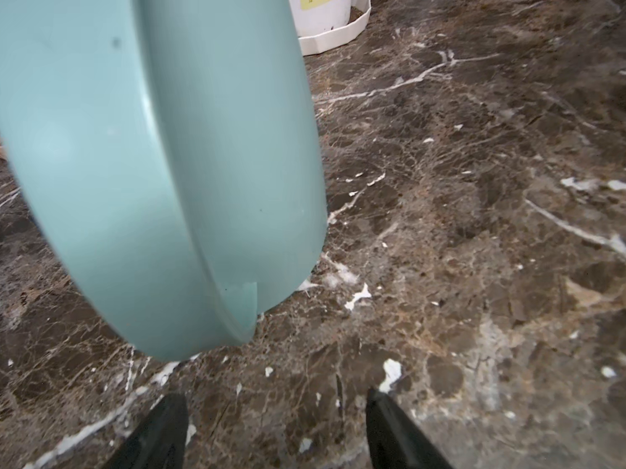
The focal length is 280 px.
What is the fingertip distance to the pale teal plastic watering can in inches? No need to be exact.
4
